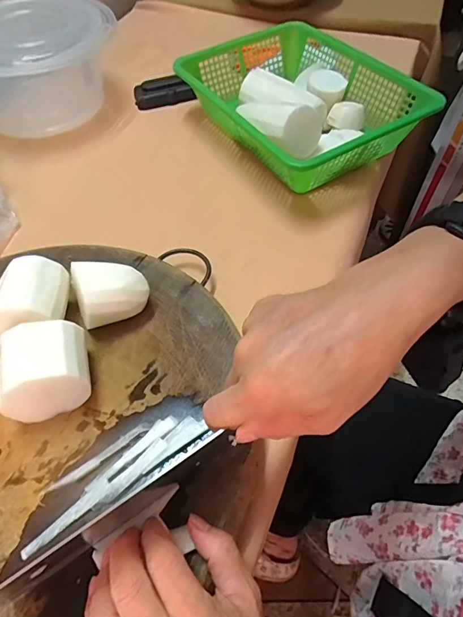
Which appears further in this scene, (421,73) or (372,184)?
(421,73)

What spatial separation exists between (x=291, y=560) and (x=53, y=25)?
3.027 feet

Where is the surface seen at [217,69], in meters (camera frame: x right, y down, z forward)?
(-0.022, -0.356, 0.616)

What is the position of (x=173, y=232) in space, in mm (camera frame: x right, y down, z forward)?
(-75, -98, 533)

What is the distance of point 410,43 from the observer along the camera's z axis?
0.752 metres

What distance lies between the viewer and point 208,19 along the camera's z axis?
2.874ft

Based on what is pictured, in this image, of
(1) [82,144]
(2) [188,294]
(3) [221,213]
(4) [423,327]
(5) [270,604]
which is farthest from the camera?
(5) [270,604]

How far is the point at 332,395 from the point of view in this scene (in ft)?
0.652

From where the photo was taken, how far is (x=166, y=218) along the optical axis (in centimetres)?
54.8

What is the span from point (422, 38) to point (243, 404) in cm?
82.5

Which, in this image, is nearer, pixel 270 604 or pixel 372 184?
pixel 372 184

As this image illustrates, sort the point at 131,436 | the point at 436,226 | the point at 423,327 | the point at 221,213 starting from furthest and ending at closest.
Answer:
the point at 221,213 → the point at 131,436 → the point at 436,226 → the point at 423,327

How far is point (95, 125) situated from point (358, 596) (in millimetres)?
699

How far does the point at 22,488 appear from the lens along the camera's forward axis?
0.287m

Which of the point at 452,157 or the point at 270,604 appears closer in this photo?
the point at 452,157

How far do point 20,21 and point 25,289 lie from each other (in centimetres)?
47.4

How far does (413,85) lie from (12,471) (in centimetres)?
58.8

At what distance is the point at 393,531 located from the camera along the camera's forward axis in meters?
0.352

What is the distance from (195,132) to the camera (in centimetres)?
60.4

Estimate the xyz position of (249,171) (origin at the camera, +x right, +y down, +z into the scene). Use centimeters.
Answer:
(2.4, -18.1, 54.5)

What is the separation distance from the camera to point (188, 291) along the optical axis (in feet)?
1.248

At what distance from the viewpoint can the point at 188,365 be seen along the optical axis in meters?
0.337

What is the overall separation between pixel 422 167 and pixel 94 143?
663 millimetres
